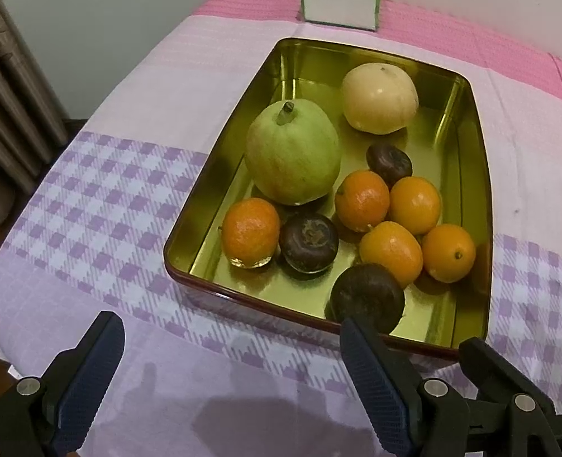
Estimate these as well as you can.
depth offset the spot at x=21, y=128 relative to the green guava at pixel x=292, y=160	580 millimetres
distance from camera to the spot at x=386, y=63	268 millimetres
foreground pick, the spot at x=355, y=289 vs the gold metal tray at pixel x=478, y=160	The spot at x=355, y=289
distance from camera to the spot at x=128, y=308	204 millimetres
the green guava at pixel x=292, y=160 distance from the spot at x=386, y=63	156 millimetres
camera range to the pale yellow round fruit at pixel x=380, y=99	244 millimetres
